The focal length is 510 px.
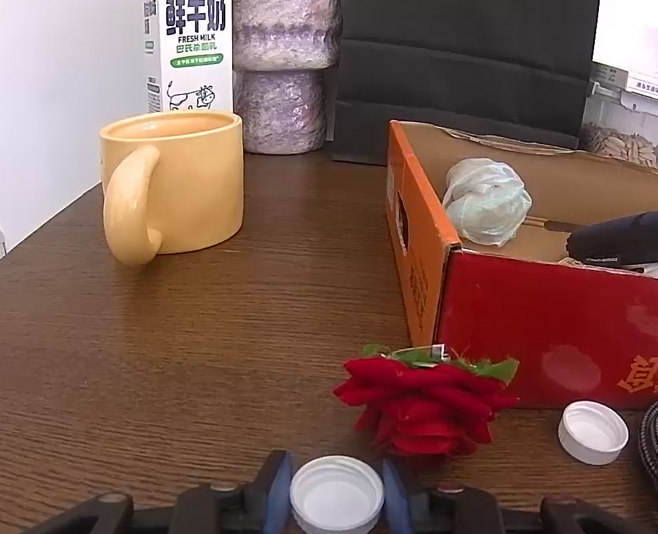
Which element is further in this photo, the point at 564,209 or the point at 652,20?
the point at 652,20

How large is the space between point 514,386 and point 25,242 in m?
0.339

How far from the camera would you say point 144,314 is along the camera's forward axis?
254mm

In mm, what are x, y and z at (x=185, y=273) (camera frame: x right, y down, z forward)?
(-84, 3, 294)

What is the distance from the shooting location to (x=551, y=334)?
0.178 metres

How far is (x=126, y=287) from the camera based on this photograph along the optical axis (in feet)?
0.910

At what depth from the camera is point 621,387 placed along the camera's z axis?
0.191 metres

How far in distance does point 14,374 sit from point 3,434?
0.040 meters

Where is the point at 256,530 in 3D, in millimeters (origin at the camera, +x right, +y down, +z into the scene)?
(-15, 51, 90)

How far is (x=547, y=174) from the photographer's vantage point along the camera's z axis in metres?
0.376

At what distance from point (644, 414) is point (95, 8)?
2.376 feet

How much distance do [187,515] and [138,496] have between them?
8.8 cm

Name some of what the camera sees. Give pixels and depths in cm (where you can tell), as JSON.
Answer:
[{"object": "small white plastic bottle cap", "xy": [336, 498]}, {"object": "yellow ceramic mug", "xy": [177, 191], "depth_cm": 29.6}, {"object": "purple stone-textured vase", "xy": [284, 40], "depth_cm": 47.2}, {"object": "dark brown wooden table", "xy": [81, 362], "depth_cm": 21.5}, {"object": "white milk carton", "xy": [191, 26], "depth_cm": 42.9}]

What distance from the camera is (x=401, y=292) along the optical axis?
0.286 metres

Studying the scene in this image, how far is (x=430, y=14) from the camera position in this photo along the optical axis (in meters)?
0.459

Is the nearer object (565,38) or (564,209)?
(564,209)

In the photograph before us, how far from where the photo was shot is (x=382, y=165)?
0.520 meters

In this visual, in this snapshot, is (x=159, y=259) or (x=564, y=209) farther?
(x=564, y=209)
